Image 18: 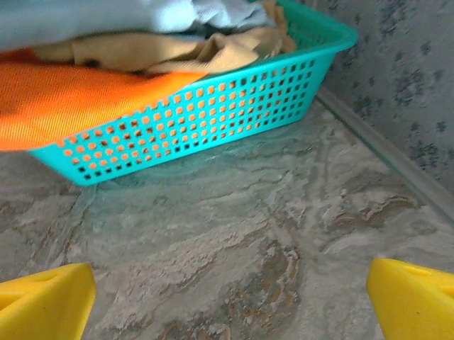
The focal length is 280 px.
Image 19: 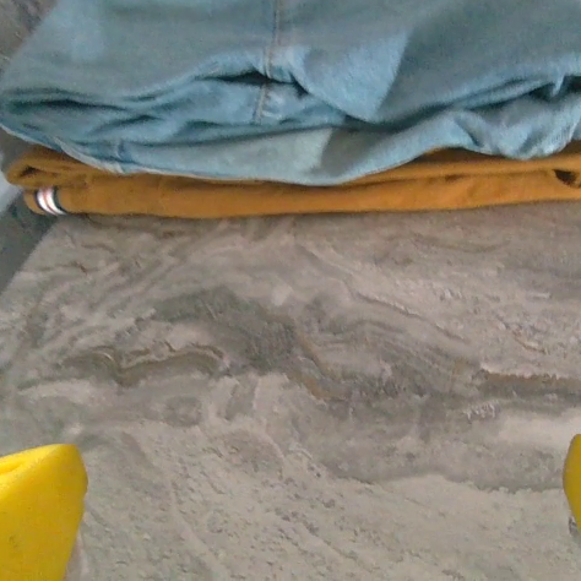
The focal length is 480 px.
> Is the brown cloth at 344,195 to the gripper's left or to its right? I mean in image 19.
Right.
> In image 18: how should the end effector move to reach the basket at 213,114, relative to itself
Left 0.014 metres, then up 0.004 metres, then forward 0.206 metres.
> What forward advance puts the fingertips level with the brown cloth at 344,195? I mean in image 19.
0.199 metres.
